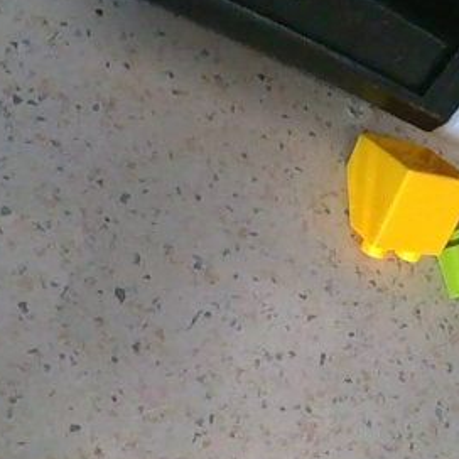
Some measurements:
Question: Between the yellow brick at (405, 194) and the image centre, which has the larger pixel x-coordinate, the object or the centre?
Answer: The object

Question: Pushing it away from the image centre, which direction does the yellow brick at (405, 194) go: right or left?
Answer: Right

